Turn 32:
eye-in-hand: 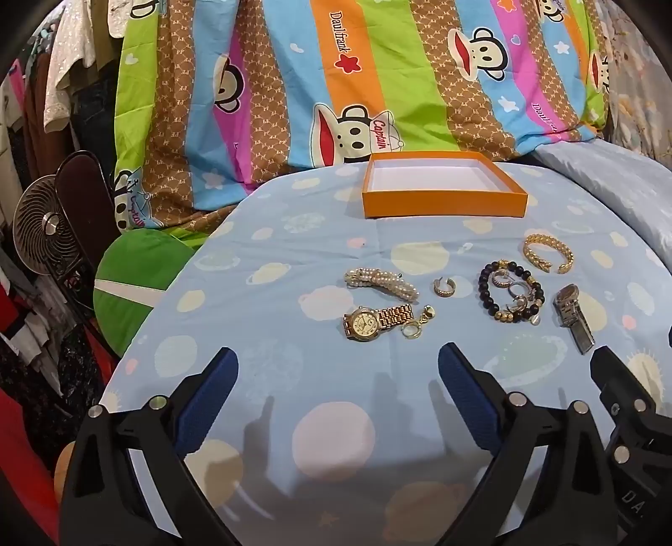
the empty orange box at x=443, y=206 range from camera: 271 mm
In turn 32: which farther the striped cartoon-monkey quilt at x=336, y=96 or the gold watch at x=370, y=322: the striped cartoon-monkey quilt
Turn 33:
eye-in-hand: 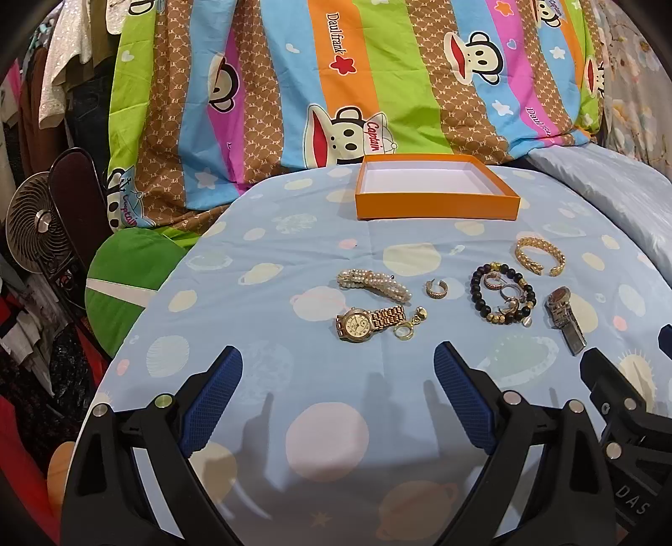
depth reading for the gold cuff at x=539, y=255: 205 mm
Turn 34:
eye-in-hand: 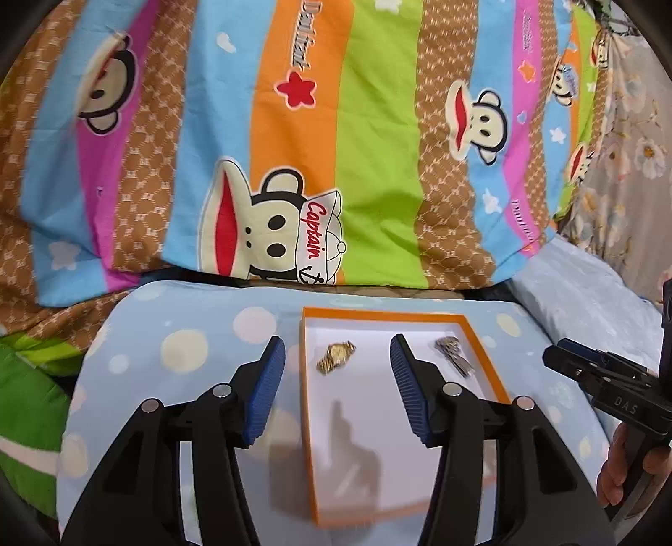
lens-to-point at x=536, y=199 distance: 541 mm
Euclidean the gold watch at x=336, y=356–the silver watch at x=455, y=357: 145 mm
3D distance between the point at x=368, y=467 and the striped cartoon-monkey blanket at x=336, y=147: 394 mm
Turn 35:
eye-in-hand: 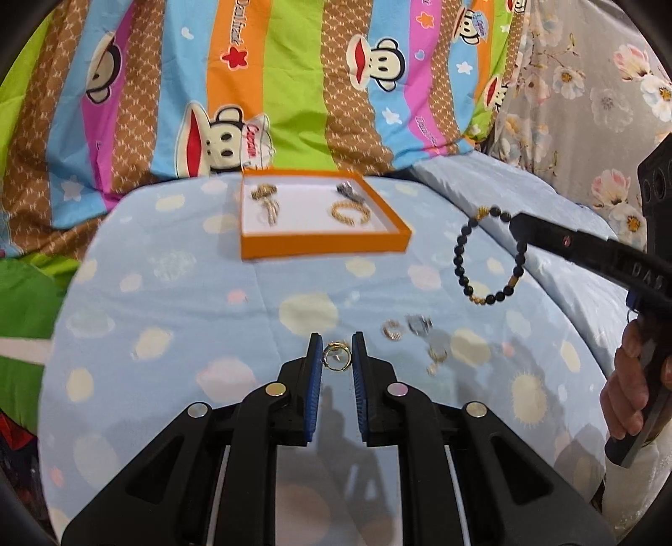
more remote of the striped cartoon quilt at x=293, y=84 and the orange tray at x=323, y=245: the striped cartoon quilt
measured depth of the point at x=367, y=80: 560 mm
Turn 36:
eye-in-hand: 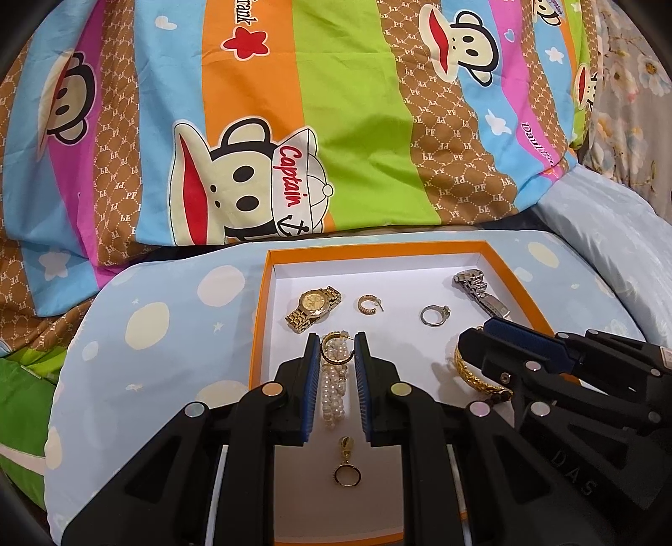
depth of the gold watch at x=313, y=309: 183 mm
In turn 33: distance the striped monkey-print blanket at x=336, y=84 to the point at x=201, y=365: 629 mm
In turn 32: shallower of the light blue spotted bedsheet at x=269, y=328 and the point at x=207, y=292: the light blue spotted bedsheet at x=269, y=328
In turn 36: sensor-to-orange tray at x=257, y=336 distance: 148 mm
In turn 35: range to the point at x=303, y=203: 385 mm
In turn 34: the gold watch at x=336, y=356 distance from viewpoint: 241 mm
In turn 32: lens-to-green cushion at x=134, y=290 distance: 391 mm
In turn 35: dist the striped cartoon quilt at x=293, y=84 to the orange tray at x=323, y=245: 456 mm
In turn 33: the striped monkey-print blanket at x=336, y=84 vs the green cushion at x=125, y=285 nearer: the green cushion
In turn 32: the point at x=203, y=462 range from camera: 111 mm
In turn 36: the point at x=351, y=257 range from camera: 218 mm
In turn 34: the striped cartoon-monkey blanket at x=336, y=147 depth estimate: 353 mm
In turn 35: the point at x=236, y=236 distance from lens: 297 mm
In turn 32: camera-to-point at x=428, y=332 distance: 166 mm
